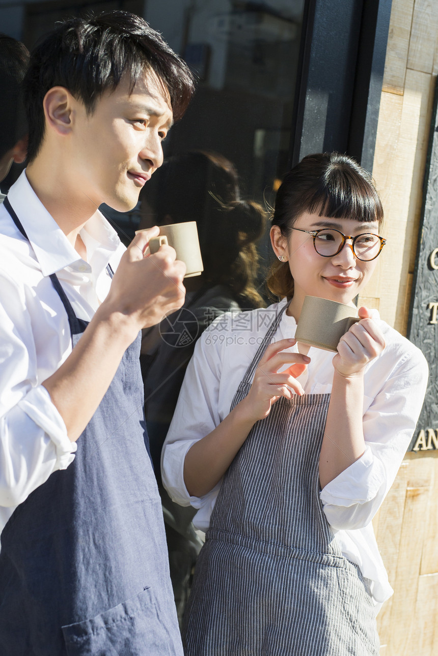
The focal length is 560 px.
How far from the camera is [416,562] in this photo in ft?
5.86

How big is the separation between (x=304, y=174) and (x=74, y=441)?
0.80 metres

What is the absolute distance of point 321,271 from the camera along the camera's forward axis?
119 centimetres

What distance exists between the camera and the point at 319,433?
1135 mm

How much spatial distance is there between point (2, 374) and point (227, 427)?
57 cm

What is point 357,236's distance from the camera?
3.87 ft

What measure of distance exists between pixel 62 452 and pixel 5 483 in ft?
0.26

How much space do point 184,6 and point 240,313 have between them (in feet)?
2.49

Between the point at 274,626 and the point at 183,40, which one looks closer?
the point at 274,626

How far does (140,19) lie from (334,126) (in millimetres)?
750

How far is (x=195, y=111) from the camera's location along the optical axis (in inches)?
55.6

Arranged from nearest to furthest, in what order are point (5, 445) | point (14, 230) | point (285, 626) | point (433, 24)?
point (5, 445) < point (14, 230) < point (285, 626) < point (433, 24)

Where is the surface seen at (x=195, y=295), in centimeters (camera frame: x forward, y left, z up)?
(147, 6, 9)

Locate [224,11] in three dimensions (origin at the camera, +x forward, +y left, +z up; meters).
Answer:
(1.42, -0.01, 0.81)

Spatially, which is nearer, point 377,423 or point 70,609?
point 70,609

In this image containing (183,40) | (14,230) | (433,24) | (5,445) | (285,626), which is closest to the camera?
(5,445)

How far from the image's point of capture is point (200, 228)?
1481mm

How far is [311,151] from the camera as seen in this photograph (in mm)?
1566

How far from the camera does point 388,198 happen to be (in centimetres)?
164

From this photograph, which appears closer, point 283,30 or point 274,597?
point 274,597

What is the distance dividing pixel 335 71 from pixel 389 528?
137 cm

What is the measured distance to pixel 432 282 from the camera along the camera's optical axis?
1729mm

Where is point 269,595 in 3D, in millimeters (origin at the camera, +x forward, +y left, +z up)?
(1066, -97, -511)
